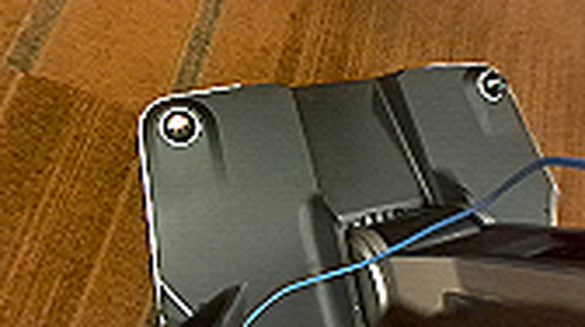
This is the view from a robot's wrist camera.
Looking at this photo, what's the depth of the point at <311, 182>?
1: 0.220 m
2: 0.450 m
2
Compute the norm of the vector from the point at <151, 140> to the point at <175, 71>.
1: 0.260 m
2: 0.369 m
2
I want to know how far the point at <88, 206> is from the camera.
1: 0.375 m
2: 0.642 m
2
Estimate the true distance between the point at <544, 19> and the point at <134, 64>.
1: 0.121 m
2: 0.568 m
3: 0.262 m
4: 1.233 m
4
